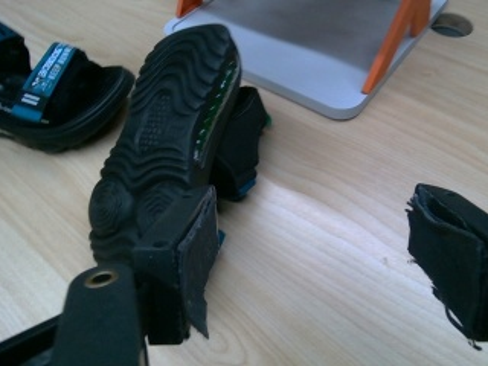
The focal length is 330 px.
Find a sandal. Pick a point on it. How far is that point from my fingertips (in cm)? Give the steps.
Where the fingertips would meet: pixel (312, 202), depth ≈ 11.2 cm
Sandal: pixel (44, 105), depth ≈ 24.7 cm
Forward = object depth - fingertip depth = 24.7 - 11.2 = 13.5 cm
Right of the fingertips ≈ -19.0 cm
Down from the fingertips ≈ -6.4 cm
Total distance = √(forward² + right² + down²) = √(13.5² + (-19.0)² + (-6.4)²) = 24.2 cm
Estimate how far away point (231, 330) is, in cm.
20.2
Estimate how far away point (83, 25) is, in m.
0.393
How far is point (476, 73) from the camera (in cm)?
32.7
